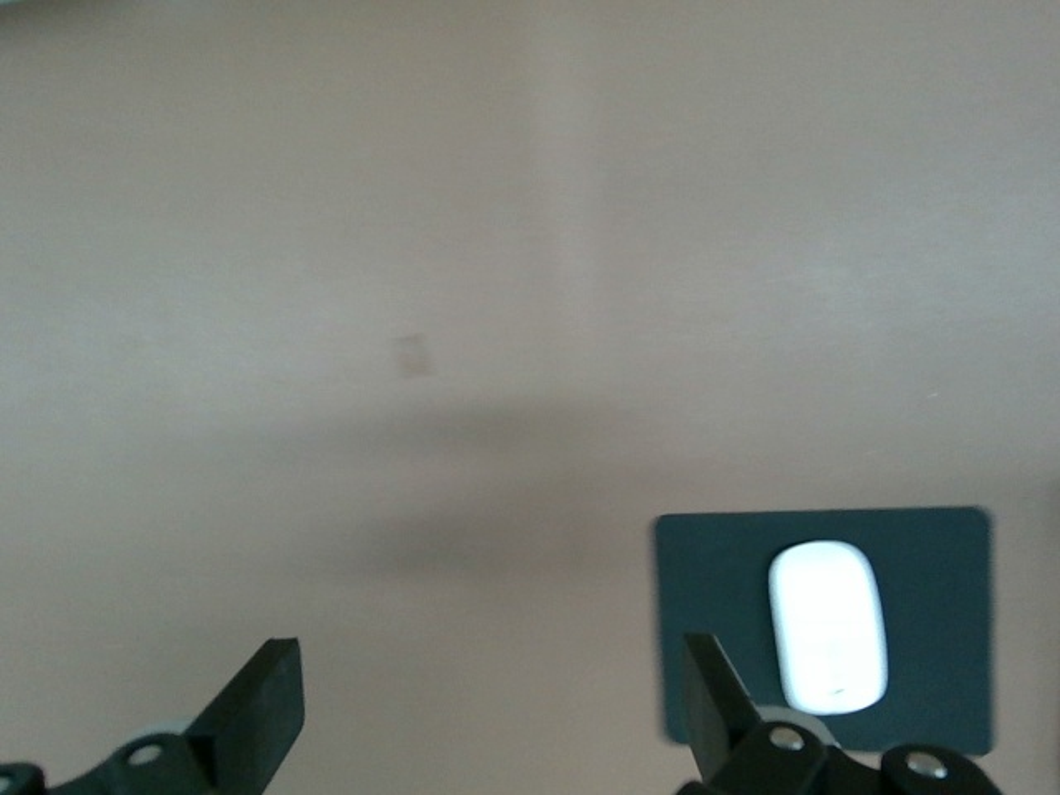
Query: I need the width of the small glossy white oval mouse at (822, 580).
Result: 6.5 cm
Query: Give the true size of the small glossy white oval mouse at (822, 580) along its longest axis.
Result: 11.3 cm
